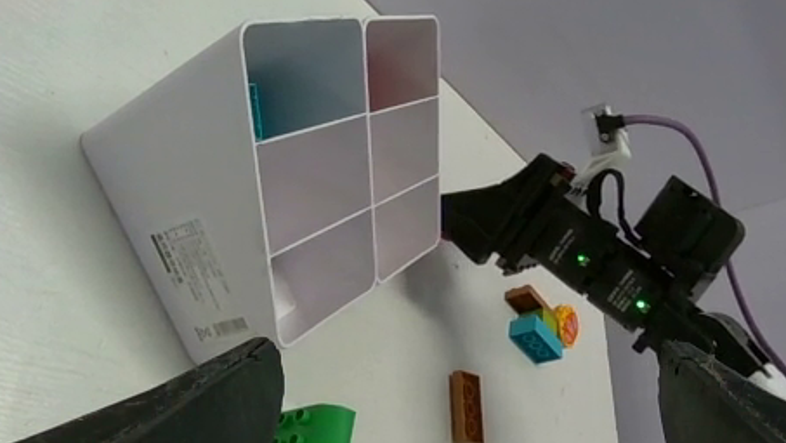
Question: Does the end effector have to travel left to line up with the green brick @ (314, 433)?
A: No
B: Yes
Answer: B

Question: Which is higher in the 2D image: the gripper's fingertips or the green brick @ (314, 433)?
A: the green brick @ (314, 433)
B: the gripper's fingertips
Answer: B

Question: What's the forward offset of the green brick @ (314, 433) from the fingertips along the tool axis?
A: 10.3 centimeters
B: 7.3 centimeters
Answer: A

